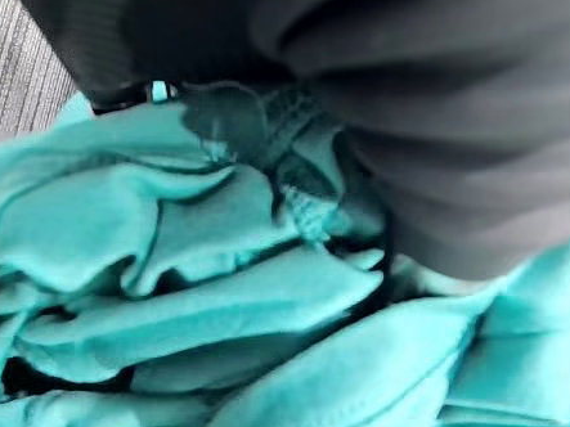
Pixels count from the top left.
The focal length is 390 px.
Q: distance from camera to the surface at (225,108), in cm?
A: 10
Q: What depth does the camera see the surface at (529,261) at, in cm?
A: 10
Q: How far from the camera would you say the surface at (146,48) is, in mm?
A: 94
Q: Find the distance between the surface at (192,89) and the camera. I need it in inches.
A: 4
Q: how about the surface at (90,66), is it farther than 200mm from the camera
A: No
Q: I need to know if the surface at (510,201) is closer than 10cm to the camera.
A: Yes
